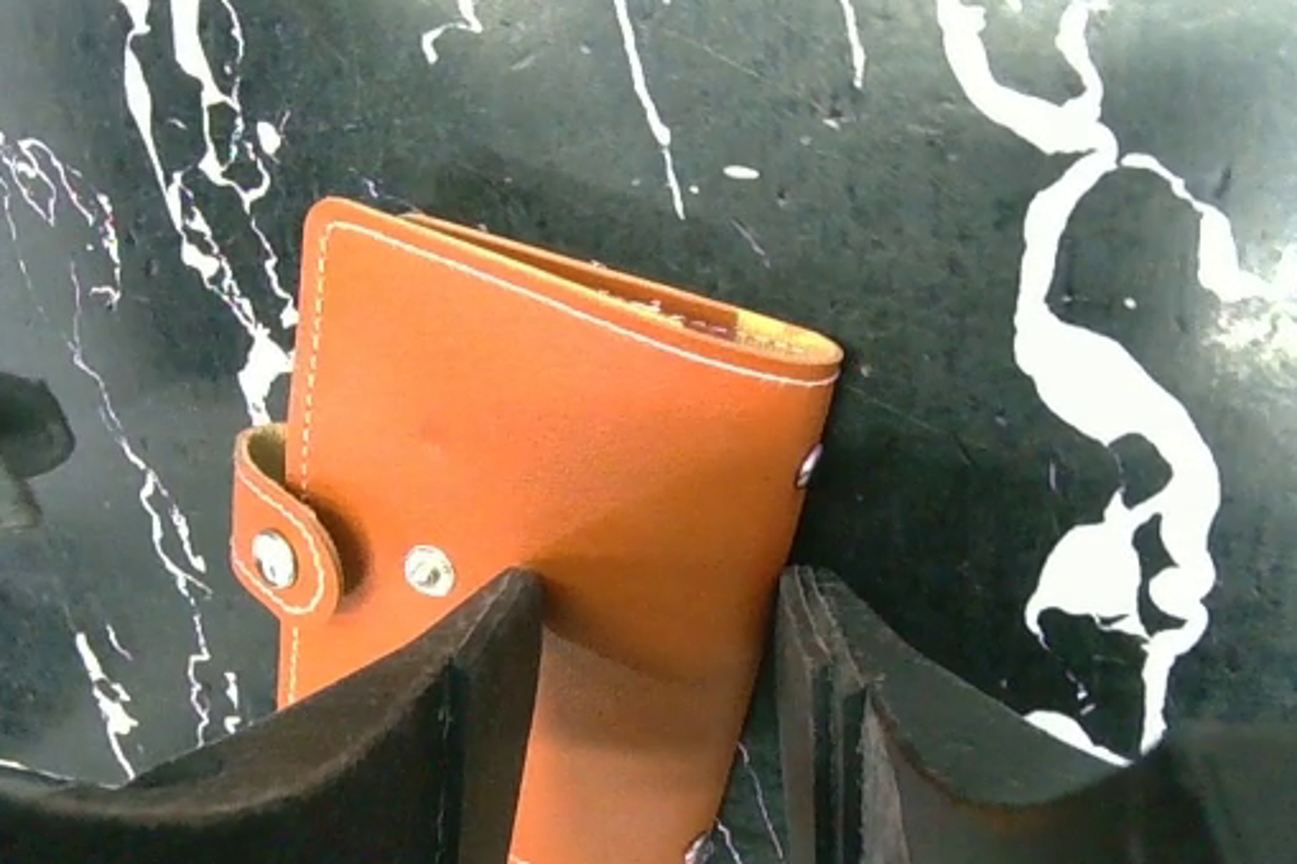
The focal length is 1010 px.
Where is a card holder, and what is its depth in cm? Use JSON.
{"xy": [559, 439], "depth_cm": 13.6}
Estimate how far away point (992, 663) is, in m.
0.146
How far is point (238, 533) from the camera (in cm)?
15.8
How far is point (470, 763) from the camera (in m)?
0.109
